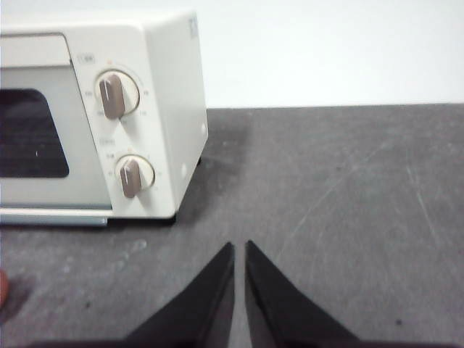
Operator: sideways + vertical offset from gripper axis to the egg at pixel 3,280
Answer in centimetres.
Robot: 19.1 centimetres left and 10.6 centimetres down.
